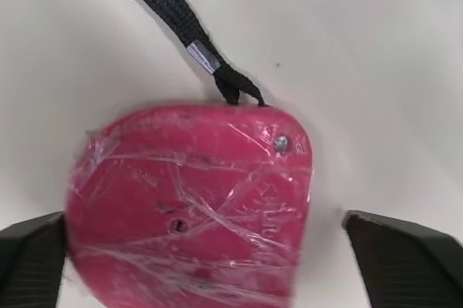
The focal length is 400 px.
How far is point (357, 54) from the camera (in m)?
0.089
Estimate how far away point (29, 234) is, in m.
0.075
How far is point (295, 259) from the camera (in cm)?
9.0
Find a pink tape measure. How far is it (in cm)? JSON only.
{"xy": [189, 221], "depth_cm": 8.6}
